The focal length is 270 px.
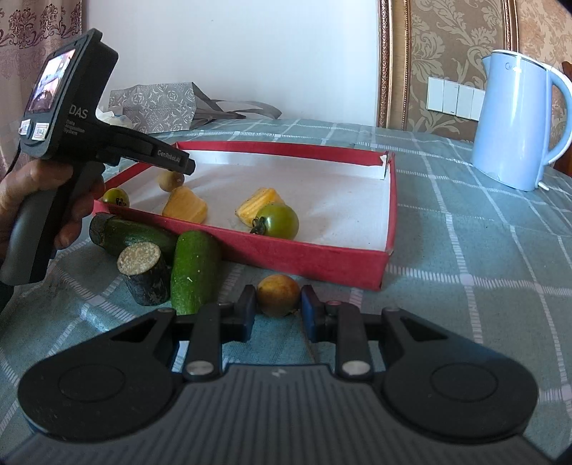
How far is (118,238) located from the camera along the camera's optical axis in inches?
7.46

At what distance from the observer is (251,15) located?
2.051 feet

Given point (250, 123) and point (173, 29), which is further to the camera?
point (173, 29)

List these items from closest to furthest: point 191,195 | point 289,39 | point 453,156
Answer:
point 191,195
point 453,156
point 289,39

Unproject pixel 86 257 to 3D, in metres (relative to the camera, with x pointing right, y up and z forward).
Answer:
(-0.188, -0.029, 0.210)

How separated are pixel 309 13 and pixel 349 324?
2.711ft

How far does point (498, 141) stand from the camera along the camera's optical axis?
0.313m

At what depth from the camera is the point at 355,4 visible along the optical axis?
20.87 inches

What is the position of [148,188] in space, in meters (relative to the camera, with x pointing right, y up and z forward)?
(-0.172, 0.052, 0.322)

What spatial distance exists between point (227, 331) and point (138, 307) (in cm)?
11.4

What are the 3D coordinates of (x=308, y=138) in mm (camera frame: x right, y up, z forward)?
(55, 163, 465)

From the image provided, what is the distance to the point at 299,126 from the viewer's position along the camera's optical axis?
0.559 metres

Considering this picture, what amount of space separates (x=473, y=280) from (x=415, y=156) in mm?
293

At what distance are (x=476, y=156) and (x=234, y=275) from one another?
0.458m

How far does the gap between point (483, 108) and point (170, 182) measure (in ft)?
1.701

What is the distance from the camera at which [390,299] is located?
16.6 centimetres

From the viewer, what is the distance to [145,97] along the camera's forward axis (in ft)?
1.799

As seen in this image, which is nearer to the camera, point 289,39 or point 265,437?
point 265,437

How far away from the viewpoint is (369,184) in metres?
0.297

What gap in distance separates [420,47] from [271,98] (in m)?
0.474

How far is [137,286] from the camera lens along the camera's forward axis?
0.155m

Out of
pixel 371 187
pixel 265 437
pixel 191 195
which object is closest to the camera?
pixel 265 437

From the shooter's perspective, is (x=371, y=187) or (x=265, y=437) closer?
(x=265, y=437)
